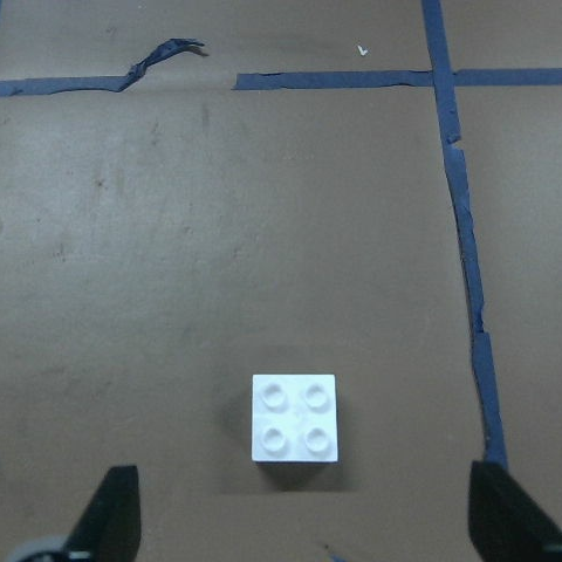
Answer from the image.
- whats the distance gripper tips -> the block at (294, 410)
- 45 mm
